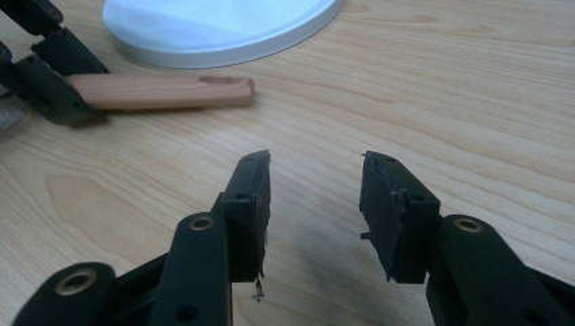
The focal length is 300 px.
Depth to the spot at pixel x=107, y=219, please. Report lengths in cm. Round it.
14cm.
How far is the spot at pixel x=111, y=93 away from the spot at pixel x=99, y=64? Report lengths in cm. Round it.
3cm.
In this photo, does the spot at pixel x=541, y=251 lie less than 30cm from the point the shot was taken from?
Yes.
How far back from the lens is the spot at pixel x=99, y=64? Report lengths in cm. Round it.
18cm.
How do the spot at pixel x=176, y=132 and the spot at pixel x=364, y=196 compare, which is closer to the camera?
The spot at pixel x=364, y=196.
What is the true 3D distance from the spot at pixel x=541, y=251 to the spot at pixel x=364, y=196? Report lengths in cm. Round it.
8cm.
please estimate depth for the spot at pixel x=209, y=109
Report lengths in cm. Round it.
18cm.
